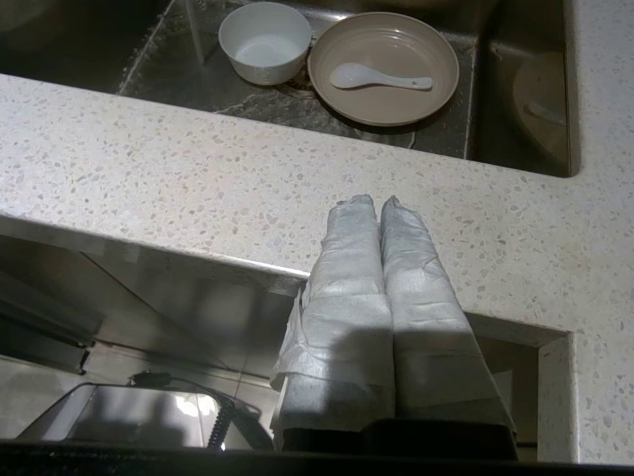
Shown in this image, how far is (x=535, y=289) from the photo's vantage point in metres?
0.194

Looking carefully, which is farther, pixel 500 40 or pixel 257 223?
pixel 500 40

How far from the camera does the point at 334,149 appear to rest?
233 millimetres

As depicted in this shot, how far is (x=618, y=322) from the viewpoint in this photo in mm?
188

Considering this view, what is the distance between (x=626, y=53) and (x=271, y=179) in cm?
25.0

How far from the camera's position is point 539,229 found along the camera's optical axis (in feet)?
0.677

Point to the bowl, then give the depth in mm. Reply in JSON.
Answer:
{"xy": [264, 41], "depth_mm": 557}

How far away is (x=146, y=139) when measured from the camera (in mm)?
231

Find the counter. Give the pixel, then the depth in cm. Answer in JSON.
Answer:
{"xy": [187, 178], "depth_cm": 21.9}

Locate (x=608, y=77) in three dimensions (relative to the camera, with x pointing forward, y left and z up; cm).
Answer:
(26.0, -18.5, 10.2)

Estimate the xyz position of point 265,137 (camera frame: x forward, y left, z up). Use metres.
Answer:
(0.238, 0.028, 0.056)

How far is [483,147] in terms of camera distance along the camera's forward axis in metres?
0.445

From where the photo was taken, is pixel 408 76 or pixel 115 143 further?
pixel 408 76

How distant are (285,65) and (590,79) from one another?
0.339 metres

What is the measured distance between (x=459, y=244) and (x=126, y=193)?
163mm

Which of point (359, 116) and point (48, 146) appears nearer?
point (48, 146)

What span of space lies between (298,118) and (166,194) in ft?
1.068

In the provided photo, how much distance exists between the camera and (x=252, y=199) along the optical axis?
0.219 m

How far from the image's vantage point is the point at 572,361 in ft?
0.598
